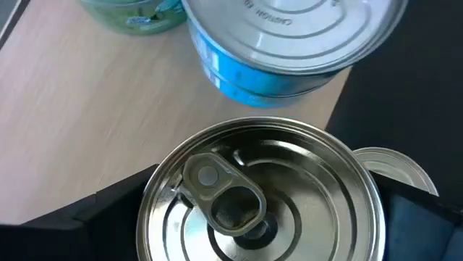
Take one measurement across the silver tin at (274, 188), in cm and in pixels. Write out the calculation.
Real size ≈ 7.6 cm
Opposite edges: (145, 188), (376, 188)
Size in pixels = 376 − 145 = 231 px
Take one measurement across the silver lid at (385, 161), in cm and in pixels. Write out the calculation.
Real size ≈ 5.1 cm
Opposite edges: (355, 150), (430, 178)
Size in pixels = √((430 − 355)² + (178 − 150)²) = 80 px
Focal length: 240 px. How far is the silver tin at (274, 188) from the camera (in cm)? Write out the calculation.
Distance from the camera = focal length × real size / size in pixels = 240 × 7.6 / 231 = 7.9 cm
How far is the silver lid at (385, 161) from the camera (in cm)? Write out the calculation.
Distance from the camera = focal length × real size / size in pixels = 240 × 5.1 / 80 = 15.3 cm
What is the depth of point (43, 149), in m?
0.134
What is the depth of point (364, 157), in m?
0.145
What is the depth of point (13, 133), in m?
0.133
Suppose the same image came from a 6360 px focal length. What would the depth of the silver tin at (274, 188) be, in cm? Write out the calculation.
Distance from the camera = focal length × real size / size in pixels = 6360 × 7.6 / 231 = 209.2 cm
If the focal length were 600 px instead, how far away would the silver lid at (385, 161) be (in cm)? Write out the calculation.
Distance from the camera = focal length × real size / size in pixels = 600 × 5.1 / 80 = 38.2 cm
